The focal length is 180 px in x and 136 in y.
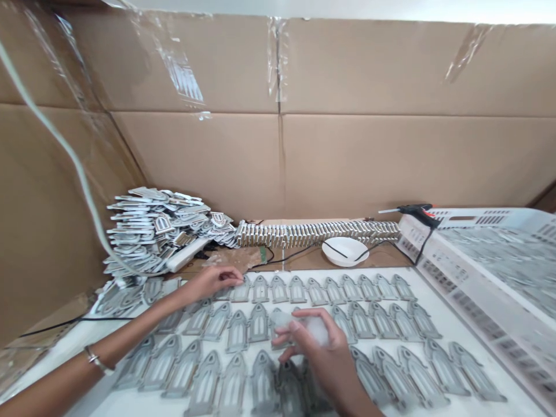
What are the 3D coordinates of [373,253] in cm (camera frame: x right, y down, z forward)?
(27.7, 17.2, 50.0)

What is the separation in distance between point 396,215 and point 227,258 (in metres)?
0.531

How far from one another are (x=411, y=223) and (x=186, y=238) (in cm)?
58.8

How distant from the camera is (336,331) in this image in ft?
0.794

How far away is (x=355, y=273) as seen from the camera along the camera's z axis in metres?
0.437

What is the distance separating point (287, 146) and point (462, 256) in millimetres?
470

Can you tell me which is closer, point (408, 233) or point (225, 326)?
point (225, 326)

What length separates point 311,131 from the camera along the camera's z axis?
1.317 ft

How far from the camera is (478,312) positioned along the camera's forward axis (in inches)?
11.95

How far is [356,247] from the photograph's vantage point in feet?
1.574

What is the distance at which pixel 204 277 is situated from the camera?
358 mm

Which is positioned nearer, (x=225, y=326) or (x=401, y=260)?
(x=225, y=326)

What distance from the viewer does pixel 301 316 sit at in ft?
0.890

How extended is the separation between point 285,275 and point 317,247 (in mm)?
146

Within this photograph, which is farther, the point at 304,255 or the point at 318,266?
the point at 304,255

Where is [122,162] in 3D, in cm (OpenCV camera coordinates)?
(-34.6, -13.7, 43.8)

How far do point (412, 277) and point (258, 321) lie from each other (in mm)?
379

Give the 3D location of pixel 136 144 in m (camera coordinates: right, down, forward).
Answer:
(-0.319, -0.195, 0.442)

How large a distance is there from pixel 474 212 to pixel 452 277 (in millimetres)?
330

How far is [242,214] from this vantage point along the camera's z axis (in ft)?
1.835

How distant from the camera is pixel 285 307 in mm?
367
